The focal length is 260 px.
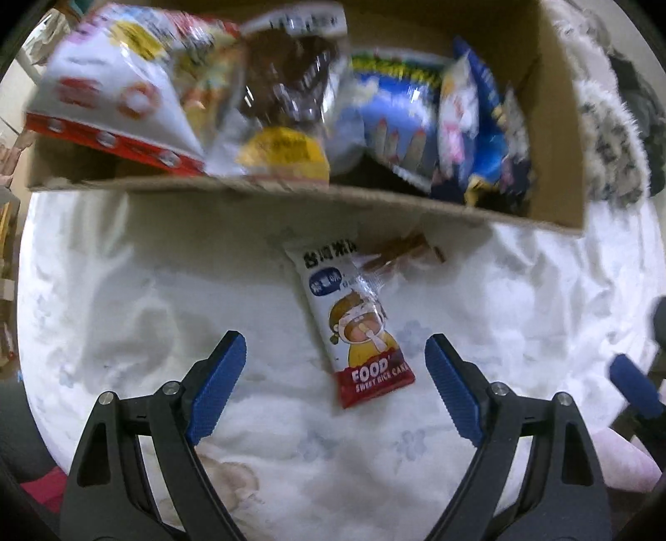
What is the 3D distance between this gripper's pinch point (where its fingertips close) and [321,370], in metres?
0.024

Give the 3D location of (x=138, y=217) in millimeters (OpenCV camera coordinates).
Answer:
(-132, -34, 133)

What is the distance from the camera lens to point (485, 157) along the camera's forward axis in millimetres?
105

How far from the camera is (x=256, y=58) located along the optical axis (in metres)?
0.094

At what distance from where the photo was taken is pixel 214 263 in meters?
0.138

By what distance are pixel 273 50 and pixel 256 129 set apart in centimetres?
5.8

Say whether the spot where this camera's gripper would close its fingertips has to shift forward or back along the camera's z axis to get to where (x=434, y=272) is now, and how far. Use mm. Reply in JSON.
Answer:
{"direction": "forward", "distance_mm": 22}

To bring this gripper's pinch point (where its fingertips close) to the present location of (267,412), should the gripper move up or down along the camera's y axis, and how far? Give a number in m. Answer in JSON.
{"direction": "down", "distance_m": 0.048}

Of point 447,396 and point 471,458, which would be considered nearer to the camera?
point 447,396

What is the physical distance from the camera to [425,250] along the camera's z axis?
15.1 centimetres

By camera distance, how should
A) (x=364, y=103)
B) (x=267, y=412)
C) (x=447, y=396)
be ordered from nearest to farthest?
(x=447, y=396) → (x=364, y=103) → (x=267, y=412)

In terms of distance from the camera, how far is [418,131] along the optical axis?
109 mm

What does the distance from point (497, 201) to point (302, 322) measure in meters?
0.132

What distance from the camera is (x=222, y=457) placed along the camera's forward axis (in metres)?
0.113

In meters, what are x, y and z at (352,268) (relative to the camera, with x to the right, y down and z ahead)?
(0.009, 0.001, 0.135)

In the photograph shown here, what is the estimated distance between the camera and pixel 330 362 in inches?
5.35

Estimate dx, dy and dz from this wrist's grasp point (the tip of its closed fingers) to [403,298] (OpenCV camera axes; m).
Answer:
(0.041, -0.016, 0.017)

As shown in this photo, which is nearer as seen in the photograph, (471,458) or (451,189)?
(451,189)

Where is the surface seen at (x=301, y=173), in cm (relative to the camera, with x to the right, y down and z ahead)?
(-1.3, -3.6, 9.4)

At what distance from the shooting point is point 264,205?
147 millimetres

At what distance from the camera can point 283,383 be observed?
0.429 ft

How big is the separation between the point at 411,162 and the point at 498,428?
0.120 metres

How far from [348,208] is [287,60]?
0.305 feet

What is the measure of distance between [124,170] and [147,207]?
6.6cm

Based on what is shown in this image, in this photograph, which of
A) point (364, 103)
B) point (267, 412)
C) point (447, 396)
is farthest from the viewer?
point (267, 412)

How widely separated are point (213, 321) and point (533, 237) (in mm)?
231

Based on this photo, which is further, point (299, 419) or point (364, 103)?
point (299, 419)
